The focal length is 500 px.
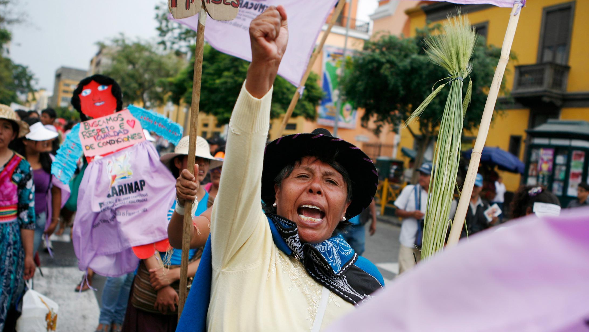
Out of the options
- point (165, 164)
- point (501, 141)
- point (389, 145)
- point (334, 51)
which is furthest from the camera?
point (334, 51)

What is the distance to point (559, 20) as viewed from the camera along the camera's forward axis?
17.5 metres

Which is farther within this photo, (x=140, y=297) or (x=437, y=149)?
(x=140, y=297)

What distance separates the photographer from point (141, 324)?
3.12 meters

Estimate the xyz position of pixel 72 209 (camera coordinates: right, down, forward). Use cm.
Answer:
(-306, 61, 698)

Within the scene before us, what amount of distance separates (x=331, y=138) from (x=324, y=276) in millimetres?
535

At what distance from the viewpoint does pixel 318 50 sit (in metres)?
3.04

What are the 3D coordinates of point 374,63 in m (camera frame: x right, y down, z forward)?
(2.56, -3.24, 15.71)

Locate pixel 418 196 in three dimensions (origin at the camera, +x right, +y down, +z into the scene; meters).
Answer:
(1.50, 0.37, 6.03)

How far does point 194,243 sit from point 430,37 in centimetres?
151

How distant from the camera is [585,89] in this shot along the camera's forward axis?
1660cm

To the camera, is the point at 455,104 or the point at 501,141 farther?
the point at 501,141

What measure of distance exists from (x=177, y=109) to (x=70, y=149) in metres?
42.5

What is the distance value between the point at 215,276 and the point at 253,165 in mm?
434

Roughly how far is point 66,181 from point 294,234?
2719mm

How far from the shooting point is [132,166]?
3.44 metres

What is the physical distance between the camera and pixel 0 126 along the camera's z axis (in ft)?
12.5

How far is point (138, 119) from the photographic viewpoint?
3705 millimetres

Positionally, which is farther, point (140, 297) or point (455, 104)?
point (140, 297)

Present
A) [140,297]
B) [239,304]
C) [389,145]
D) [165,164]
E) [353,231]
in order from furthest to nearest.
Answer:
[389,145]
[353,231]
[165,164]
[140,297]
[239,304]

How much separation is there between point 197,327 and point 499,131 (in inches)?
767

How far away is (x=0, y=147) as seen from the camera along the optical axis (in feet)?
12.6

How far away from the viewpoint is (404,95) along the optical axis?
15.6m
